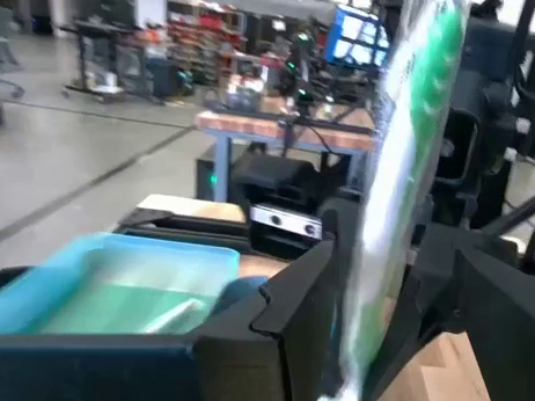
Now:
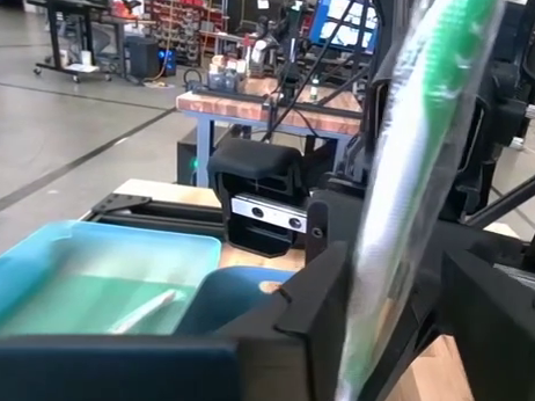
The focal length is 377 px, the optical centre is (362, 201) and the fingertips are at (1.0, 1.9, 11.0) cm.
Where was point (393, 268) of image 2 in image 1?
[391, 265]
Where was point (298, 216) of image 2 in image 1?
[312, 223]
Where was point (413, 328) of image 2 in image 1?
[416, 323]
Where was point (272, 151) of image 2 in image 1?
[288, 164]
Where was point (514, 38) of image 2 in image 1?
[506, 60]
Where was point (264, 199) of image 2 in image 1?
[282, 208]
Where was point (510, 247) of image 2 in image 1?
[506, 253]
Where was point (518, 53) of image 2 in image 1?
[509, 74]
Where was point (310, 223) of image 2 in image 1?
[324, 229]
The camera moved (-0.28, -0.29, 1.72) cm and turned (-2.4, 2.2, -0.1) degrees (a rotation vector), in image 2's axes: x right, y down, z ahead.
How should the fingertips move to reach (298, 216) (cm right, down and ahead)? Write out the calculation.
Match in image 1: (312, 223)
Lens distortion: small
With the camera's turn undone = (312, 223) rotated by (2.4, -2.2, 0.1) degrees = (297, 207)
Shift in y = 207 - 216 = -9 px, too small to triangulate
Depth by eye: about 18.2 cm
Right of the camera = (x - centre x) * depth / focal length = (298 - 362) * 18.2 / 377 = -3.1 cm
Down from the camera = (y - centre y) * depth / focal length = (216 - 201) * 18.2 / 377 = 0.7 cm
From the fingertips = (right, down, depth) - fingertips = (-3.1, 0.7, 18.2) - (1.0, 1.9, 11.0) = (-4.1, -1.2, 7.2) cm
Would closing now pinch that exact spot? no
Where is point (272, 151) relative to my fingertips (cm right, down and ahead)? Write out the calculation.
Match in image 1: (288, 164)
Lens distortion: small
With the camera's turn undone = (288, 164) rotated by (2.4, -2.2, 0.1) degrees = (273, 147)
Shift in y = 147 - 151 = -4 px, too small to triangulate
Depth by eye: about 18.0 cm
Right of the camera = (x - centre x) * depth / focal length = (272 - 362) * 18.0 / 377 = -4.3 cm
Down from the camera = (y - centre y) * depth / focal length = (151 - 201) * 18.0 / 377 = -2.4 cm
From the fingertips = (right, down, depth) - fingertips = (-4.3, -2.4, 18.0) - (1.0, 1.9, 11.0) = (-5.3, -4.3, 7.0) cm
Would closing now pinch that exact spot? no
